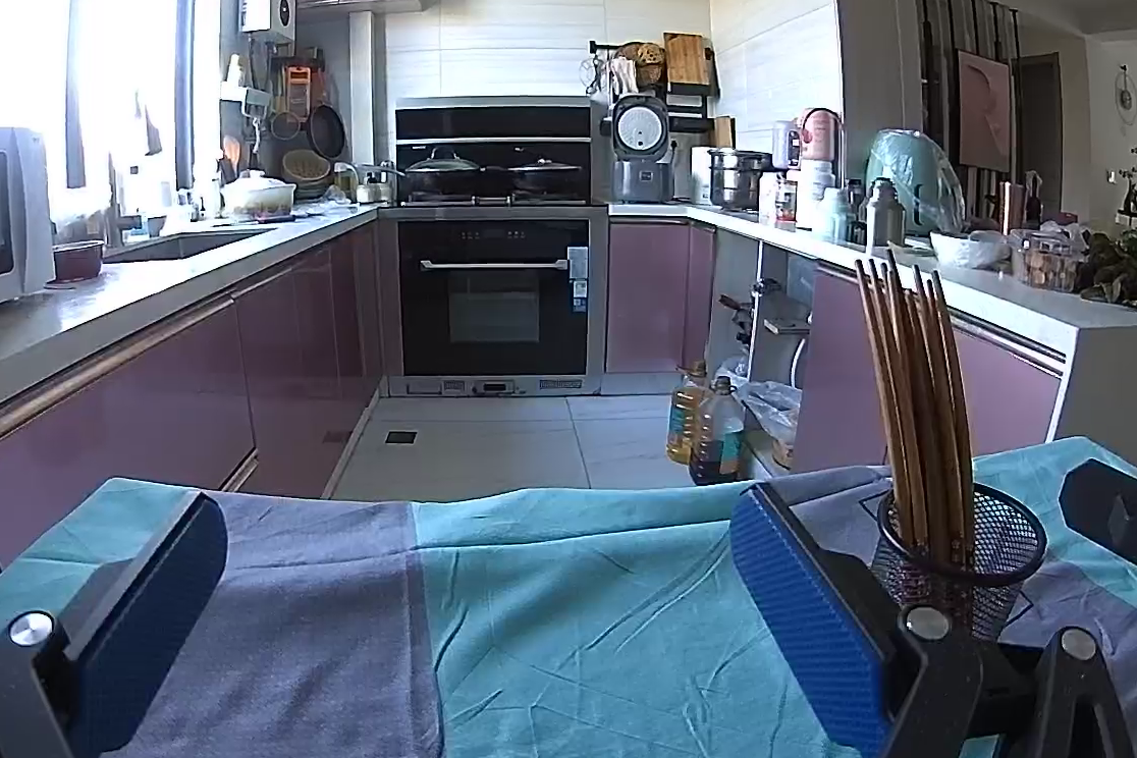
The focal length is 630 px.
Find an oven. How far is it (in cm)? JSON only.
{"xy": [501, 294], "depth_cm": 245.3}
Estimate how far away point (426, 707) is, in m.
0.247
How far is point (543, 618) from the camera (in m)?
0.306
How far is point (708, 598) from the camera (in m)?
0.314
